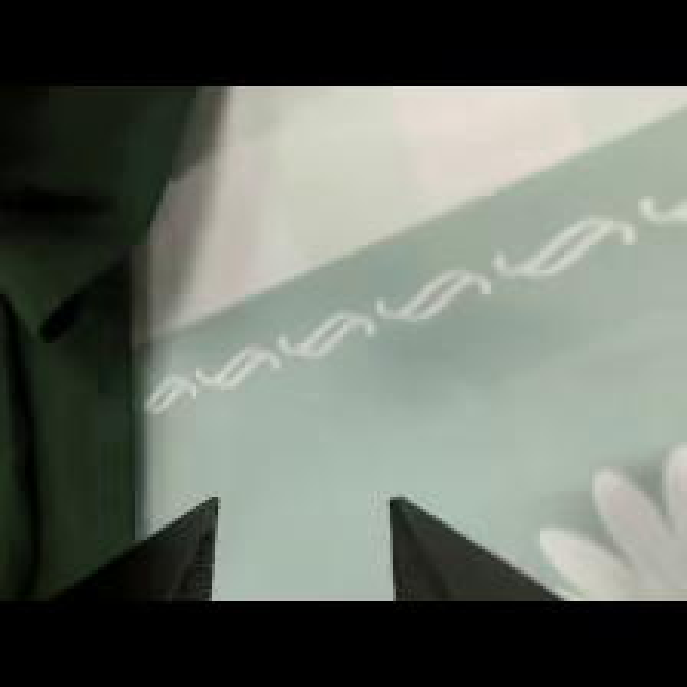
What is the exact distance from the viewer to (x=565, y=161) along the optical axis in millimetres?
172

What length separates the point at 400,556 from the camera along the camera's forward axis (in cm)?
18.1

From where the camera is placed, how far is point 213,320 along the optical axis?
23.9 centimetres

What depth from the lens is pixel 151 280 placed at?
0.810 ft

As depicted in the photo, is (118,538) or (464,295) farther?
(118,538)

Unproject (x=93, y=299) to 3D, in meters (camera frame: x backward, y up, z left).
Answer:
(-0.254, 0.030, 0.074)

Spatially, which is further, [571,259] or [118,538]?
[118,538]

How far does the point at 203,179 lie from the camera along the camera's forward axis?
0.225 meters

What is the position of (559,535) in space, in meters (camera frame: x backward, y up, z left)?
(-0.198, -0.043, -0.074)

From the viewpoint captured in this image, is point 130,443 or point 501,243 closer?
point 501,243

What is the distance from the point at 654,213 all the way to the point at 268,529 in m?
0.159

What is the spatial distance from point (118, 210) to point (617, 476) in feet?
0.562

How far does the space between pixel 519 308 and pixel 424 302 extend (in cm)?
2.6

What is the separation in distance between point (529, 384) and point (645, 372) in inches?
1.12

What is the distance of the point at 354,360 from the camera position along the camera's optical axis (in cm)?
21.6

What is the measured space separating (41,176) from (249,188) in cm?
7.2

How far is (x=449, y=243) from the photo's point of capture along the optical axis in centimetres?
19.1

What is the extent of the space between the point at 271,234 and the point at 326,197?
2.2 cm

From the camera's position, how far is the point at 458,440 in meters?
0.205

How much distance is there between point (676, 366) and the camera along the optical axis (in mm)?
172

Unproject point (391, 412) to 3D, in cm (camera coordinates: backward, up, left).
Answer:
(-21.4, -0.9, -2.8)
